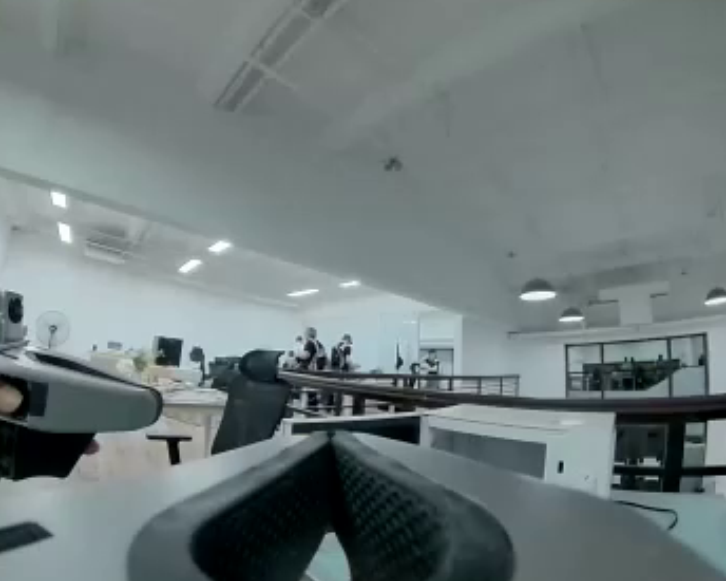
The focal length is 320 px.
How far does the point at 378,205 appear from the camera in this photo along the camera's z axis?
3.982 metres

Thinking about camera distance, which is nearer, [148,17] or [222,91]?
[148,17]

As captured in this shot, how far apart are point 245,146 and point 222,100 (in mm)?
497

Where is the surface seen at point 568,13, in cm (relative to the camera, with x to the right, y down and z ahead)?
(163.8, -210.1, 175.0)

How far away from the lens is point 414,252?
4.541 meters

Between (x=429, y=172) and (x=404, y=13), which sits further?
(x=429, y=172)

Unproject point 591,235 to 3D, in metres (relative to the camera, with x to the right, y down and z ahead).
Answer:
(3.854, -0.877, 4.730)

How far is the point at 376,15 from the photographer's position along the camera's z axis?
6.510ft

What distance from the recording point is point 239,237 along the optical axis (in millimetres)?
2833

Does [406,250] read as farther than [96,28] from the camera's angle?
Yes

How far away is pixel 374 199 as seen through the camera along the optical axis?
3.926m

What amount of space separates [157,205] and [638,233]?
21.856 feet

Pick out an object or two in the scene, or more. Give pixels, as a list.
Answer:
- microwave (522, 446)

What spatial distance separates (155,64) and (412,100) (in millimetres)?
2432

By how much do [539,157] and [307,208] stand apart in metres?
2.834

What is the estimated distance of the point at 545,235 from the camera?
496.9cm

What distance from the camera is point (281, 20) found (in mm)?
1803

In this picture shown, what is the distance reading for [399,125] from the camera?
10.385ft
